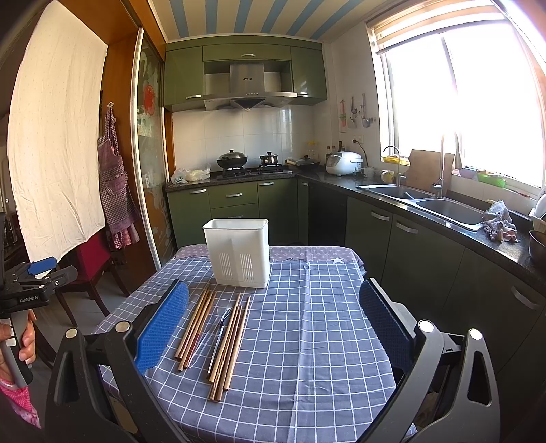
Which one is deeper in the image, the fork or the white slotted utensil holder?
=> The white slotted utensil holder, I'd say.
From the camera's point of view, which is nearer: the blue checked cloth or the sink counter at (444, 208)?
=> the blue checked cloth
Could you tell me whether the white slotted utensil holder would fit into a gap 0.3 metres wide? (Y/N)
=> Y
